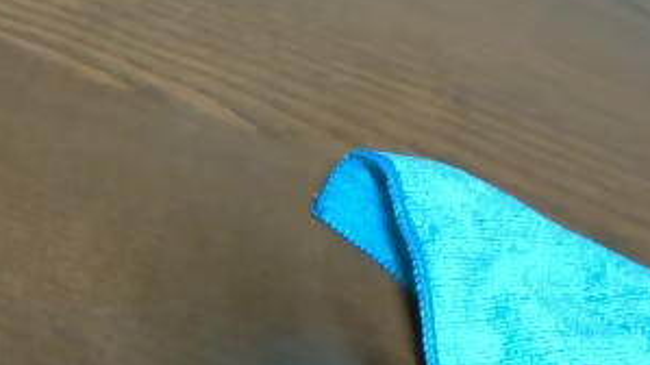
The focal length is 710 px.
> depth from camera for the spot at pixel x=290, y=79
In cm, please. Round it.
The spot at pixel x=290, y=79 sits about 35 centimeters away.
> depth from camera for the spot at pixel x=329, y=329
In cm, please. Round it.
The spot at pixel x=329, y=329 sits about 26 centimeters away.
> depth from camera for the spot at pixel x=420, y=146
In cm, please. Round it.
The spot at pixel x=420, y=146 sits about 35 centimeters away.
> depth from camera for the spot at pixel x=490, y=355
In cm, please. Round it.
The spot at pixel x=490, y=355 sits about 26 centimeters away.
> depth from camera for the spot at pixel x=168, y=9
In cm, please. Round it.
The spot at pixel x=168, y=9 sits about 36 centimeters away.
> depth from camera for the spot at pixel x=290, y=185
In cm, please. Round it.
The spot at pixel x=290, y=185 sits about 30 centimeters away.
